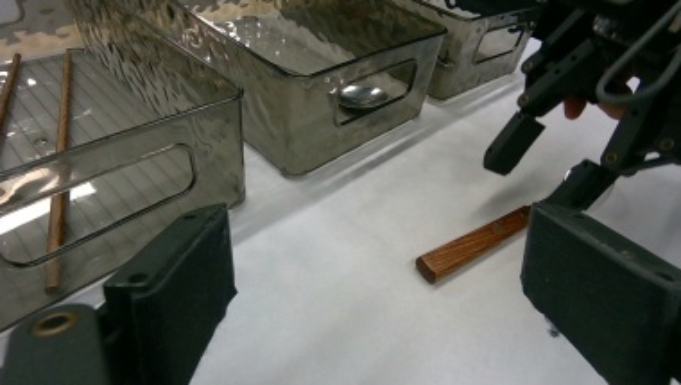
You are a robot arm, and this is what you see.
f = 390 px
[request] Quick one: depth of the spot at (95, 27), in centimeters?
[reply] It's roughly 32 cm from the lens.
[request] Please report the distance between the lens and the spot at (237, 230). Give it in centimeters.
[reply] Maybe 23 cm.
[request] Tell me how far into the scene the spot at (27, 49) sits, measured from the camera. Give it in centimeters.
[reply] It's about 34 cm away.
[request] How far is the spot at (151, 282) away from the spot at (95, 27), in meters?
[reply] That's roughly 0.33 m.
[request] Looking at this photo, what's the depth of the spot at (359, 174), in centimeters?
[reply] 28 cm from the camera.
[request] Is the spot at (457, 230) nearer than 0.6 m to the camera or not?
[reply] Yes
